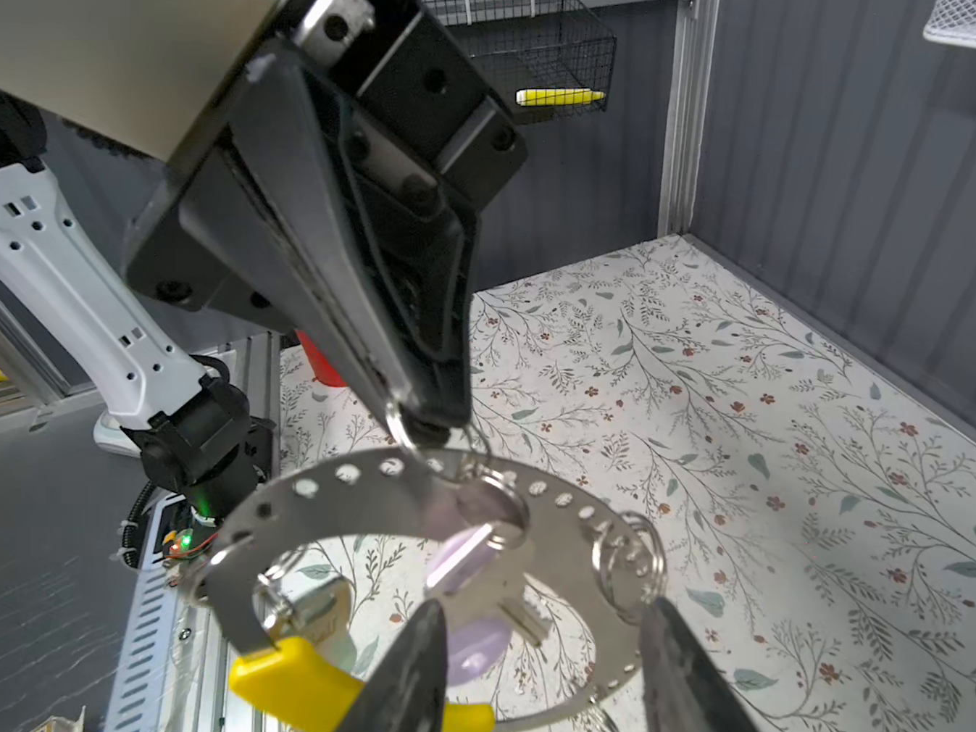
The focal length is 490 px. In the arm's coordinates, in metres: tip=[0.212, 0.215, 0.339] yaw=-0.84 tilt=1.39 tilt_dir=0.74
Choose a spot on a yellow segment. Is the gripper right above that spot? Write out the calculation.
Yellow segment: at (297, 676)
Where the gripper would land: below the picture
Gap right in the picture ≈ -0.054 m
Gap up in the picture ≈ 0.000 m
Picture right, in the arm's axes = (cos(yaw), sin(yaw)) = (cos(-0.84), sin(-0.84)) = (0.667, -0.745)
Picture up, in the arm's axes = (-sin(yaw), cos(yaw)) = (0.745, 0.667)
Move = gap right × picture right + gap up × picture up = -0.054 × (0.667, -0.745) + 0.000 × (0.745, 0.667) = (-0.036, 0.040) m
Goal = tip + move = (0.212, 0.215) + (-0.036, 0.040) = (0.176, 0.255) m
Length of the move = √((-0.036)² + 0.040²) = 0.054 m
Lined up (within 0.02 m)? 0.054 ≥ 0.02, so no
